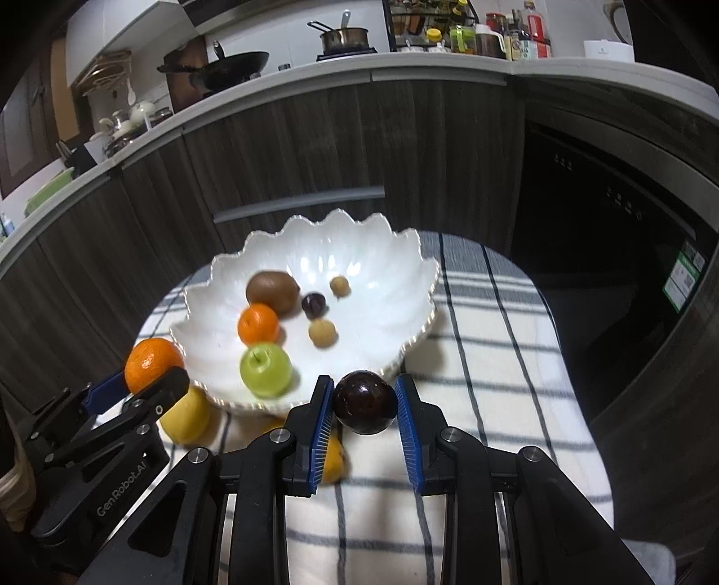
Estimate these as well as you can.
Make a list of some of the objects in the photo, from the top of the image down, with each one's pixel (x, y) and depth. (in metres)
1. white scalloped bowl: [377, 285]; 0.330 m
2. small tan longan: [339, 285]; 0.322 m
3. brown kiwi: [279, 290]; 0.296 m
4. small tan longan: [322, 332]; 0.271 m
5. green apple: [265, 368]; 0.221 m
6. yellow fruit: [188, 419]; 0.193 m
7. yellow fruit: [335, 468]; 0.178 m

